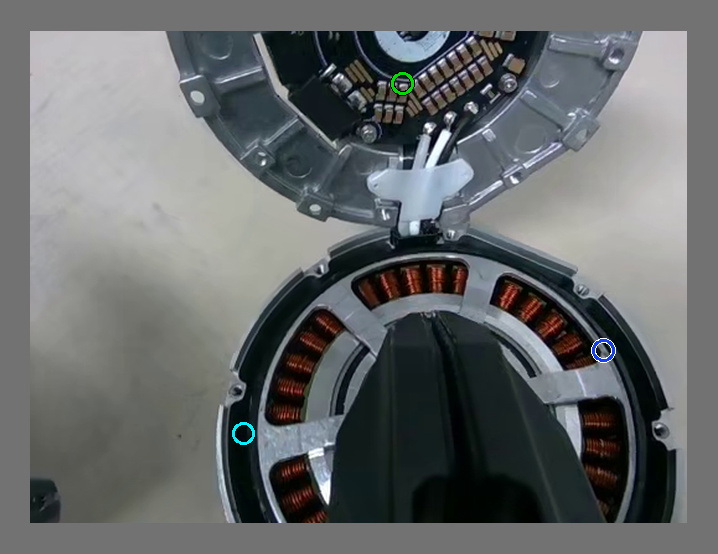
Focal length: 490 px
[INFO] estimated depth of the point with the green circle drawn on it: 105mm
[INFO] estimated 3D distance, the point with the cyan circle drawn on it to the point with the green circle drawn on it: 82mm
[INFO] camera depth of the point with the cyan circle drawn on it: 105mm
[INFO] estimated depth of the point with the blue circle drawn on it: 109mm
